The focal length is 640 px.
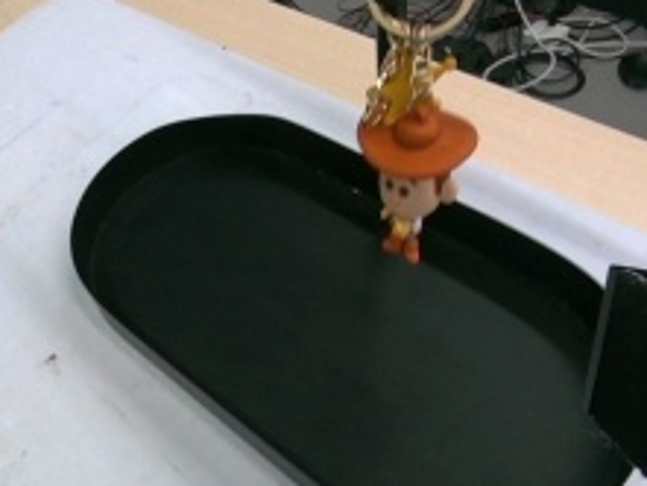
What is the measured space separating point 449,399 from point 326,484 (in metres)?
0.077

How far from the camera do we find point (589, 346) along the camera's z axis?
0.311 m

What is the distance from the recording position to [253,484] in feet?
0.908

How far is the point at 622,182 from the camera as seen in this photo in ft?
1.311

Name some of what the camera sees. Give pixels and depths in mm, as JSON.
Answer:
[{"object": "tray", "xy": [282, 396], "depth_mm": 302}]

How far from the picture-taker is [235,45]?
0.499 metres

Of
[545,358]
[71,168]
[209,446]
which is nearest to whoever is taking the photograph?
[209,446]

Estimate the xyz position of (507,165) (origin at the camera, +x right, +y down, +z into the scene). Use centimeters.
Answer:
(10.8, -4.6, 41.0)

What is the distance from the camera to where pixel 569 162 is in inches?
16.16

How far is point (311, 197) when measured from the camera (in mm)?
375

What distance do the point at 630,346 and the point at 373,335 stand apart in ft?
0.758

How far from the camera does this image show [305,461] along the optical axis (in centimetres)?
28.2

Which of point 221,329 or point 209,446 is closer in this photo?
point 209,446

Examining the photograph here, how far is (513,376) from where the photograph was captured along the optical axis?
0.305 metres

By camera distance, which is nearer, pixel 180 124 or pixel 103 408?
pixel 103 408

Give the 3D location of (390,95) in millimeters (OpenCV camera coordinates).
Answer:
(21, -48, 217)

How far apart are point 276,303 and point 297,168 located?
9.2 cm

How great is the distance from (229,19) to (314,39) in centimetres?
8.0
